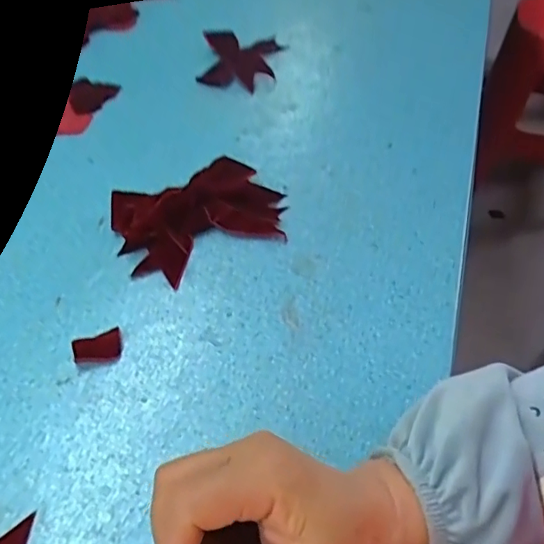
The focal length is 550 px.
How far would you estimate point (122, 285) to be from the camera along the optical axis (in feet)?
1.439

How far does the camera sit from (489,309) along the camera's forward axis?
5.511ft

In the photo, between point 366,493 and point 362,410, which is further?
point 362,410

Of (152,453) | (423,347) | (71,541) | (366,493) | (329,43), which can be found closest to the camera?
(366,493)

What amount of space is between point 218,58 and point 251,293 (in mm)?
357

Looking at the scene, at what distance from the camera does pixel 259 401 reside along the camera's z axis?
37.3cm

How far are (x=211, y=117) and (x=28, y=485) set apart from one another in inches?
15.84

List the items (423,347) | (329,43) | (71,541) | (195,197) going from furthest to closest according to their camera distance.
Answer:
(329,43) > (195,197) > (423,347) > (71,541)

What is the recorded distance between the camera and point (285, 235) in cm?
47.4

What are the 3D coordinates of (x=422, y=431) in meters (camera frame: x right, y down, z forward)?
(0.084, 0.089, 0.305)

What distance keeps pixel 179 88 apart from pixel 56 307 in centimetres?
32.0

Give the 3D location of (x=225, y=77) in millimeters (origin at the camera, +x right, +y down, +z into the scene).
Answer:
(-55, -228, 644)

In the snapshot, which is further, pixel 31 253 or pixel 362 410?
pixel 31 253

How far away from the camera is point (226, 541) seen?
0.792 feet

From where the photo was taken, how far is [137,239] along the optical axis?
45.6cm

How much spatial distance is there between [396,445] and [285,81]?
1.526 feet

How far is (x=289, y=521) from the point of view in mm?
231

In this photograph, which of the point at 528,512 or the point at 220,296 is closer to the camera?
the point at 528,512

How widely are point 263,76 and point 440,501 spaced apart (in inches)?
19.88

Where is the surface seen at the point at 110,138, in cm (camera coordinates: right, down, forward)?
(-16.8, -13.9, 57.2)

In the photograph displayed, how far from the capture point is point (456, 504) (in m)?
0.269

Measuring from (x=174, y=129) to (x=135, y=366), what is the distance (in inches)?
11.29

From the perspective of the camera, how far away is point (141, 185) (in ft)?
1.700
